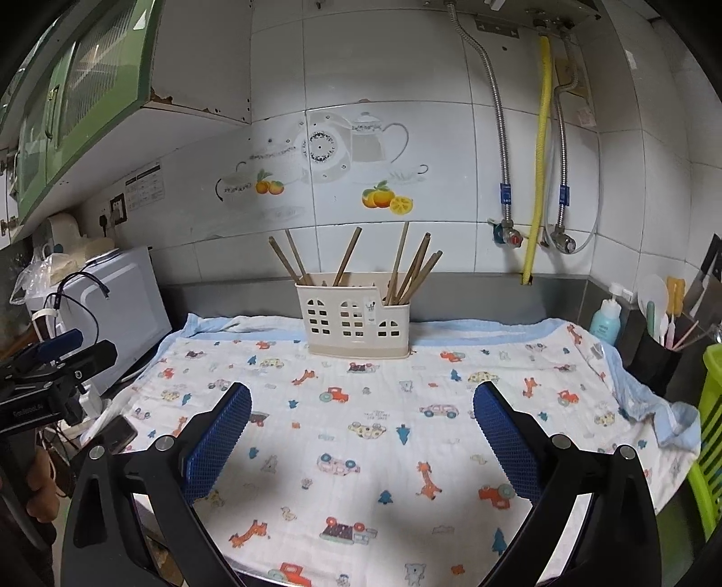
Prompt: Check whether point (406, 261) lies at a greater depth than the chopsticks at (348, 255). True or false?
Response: True

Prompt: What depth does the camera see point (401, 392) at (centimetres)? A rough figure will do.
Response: About 42 cm from the camera.

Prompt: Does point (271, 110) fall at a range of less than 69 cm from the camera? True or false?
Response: True

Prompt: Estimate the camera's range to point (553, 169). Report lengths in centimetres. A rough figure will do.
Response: It's about 43 cm away.

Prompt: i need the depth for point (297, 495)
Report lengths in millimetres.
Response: It's about 264 mm away.

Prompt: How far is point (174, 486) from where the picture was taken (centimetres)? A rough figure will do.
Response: I'd estimate 5 cm.

